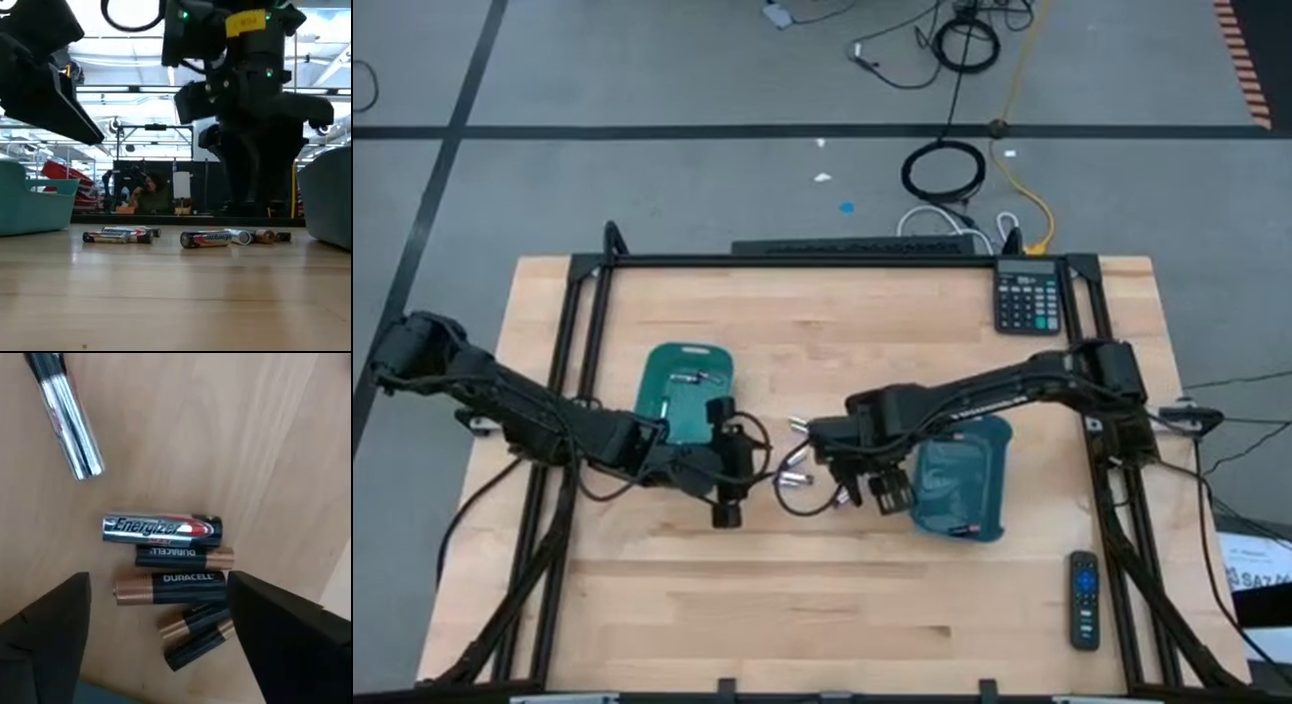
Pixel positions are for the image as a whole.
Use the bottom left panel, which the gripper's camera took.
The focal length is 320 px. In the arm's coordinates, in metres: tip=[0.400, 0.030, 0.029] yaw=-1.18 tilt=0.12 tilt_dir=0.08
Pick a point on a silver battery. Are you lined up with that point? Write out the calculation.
Silver battery: at (162, 529)
Spot straight below the gripper: (152, 561)
Offset right in the picture ≈ 0.003 m
Offset up in the picture ≈ 0.015 m
Picture right, in the arm's axes = (cos(yaw), sin(yaw)) = (cos(-1.18), sin(-1.18)) = (0.381, -0.925)
Picture up, in the arm's axes = (-sin(yaw), cos(yaw)) = (0.925, 0.381)
Move = offset right × picture right + offset up × picture up = 0.003 × (0.381, -0.925) + 0.015 × (0.925, 0.381) = (0.015, 0.003) m
Goal = tip + move = (0.400, 0.030) + (0.015, 0.003) = (0.415, 0.033) m
Length of the move = √(0.015² + 0.003²) = 0.015 m
Lined up (within 0.02 m)? 0.015 < 0.02, so yes
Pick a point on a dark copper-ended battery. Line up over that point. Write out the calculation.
Dark copper-ended battery: at (171, 587)
Spot straight below the gripper: (152, 561)
Offset right in the picture ≈ 0.008 m
Offset up in the picture ≈ -0.011 m
Picture right, in the arm's axes = (cos(yaw), sin(yaw)) = (cos(-1.18), sin(-1.18)) = (0.381, -0.925)
Picture up, in the arm's axes = (-sin(yaw), cos(yaw)) = (0.925, 0.381)
Move = offset right × picture right + offset up × picture up = 0.008 × (0.381, -0.925) + (-0.011) × (0.925, 0.381) = (-0.007, -0.012) m
Goal = tip + move = (0.400, 0.030) + (-0.007, -0.012) = (0.393, 0.018) m
Length of the move = √((-0.007)² + (-0.012)²) = 0.014 m
Lined up already (within 0.02 m)? 0.014 < 0.02, so yes
